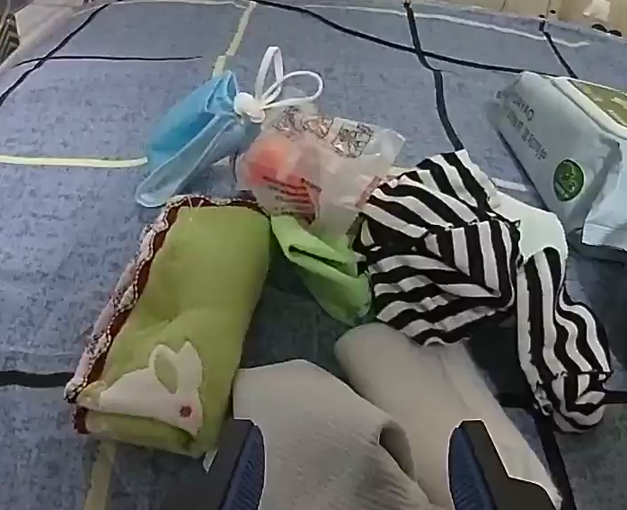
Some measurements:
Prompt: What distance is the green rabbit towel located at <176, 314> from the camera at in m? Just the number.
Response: 0.195

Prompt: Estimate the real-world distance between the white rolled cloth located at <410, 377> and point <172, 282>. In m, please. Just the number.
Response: 0.095

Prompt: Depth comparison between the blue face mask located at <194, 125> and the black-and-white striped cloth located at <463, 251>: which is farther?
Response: blue face mask

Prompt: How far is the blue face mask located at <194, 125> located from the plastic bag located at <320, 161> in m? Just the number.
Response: 0.069

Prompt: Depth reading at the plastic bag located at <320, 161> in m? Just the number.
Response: 0.224

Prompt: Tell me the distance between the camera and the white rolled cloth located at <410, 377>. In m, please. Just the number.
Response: 0.195

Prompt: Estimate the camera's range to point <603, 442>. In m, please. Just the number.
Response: 0.196

